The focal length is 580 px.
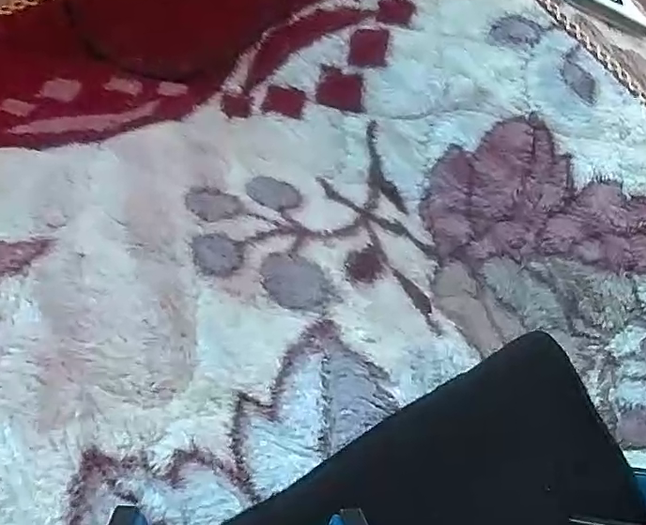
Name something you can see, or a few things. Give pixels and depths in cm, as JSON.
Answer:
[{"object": "red-and-white floral blanket", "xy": [74, 301], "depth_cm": 16.8}]

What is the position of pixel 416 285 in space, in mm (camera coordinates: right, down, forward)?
(42, 9, 258)

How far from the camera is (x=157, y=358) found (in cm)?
16.8

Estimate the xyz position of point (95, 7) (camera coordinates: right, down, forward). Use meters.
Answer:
(-0.125, -0.157, 0.300)

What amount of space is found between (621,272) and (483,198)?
7.7 cm

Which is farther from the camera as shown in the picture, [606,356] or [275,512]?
[606,356]

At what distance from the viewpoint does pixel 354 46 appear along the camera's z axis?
309 mm

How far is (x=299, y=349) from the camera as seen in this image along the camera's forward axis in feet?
0.633

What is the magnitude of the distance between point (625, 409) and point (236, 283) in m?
0.187

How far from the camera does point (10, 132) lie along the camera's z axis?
8.80 inches

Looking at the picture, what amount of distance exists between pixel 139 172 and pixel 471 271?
15.8cm

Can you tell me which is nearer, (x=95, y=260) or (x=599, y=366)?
(x=95, y=260)

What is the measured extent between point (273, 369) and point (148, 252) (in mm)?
61

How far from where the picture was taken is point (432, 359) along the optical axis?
0.226 m

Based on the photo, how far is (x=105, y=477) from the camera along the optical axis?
13.5 cm

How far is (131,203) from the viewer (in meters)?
0.212

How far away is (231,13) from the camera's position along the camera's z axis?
0.316 meters

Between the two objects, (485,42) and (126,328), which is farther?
(485,42)
